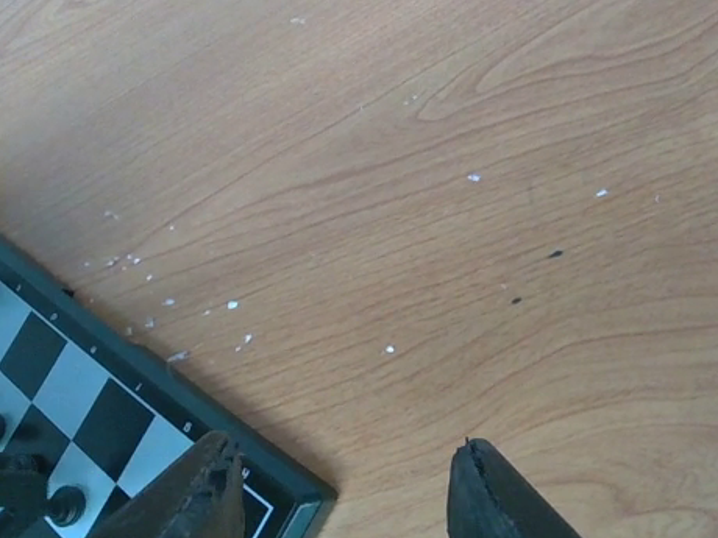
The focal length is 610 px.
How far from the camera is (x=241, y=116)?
0.296 metres

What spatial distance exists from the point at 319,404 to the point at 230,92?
0.532 feet

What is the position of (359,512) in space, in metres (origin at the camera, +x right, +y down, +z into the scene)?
(0.000, 0.089, 0.224)

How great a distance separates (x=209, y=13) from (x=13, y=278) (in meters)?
0.172

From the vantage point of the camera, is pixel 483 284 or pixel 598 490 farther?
pixel 483 284

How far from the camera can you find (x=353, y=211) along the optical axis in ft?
0.849

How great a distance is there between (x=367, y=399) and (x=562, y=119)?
0.132 meters

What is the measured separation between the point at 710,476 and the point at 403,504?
99 mm

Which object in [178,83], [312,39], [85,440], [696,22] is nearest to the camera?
[696,22]

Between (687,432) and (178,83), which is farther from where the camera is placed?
(178,83)

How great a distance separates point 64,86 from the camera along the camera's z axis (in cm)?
35.2

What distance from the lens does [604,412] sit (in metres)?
0.204

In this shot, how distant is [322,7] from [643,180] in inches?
6.79

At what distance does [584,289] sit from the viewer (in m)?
0.217

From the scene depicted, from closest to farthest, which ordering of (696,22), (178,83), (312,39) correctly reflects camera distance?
(696,22) < (312,39) < (178,83)

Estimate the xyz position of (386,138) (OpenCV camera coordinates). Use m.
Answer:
(0.012, -0.056, 0.263)

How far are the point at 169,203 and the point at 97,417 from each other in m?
0.105

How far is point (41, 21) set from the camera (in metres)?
0.380

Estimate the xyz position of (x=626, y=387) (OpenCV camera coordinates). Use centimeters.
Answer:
(8.8, 3.9, 20.4)

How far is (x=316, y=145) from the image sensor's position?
27.5cm

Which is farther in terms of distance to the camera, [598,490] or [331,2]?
[331,2]

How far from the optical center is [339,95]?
0.911 ft

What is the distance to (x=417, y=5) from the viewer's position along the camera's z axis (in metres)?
0.276
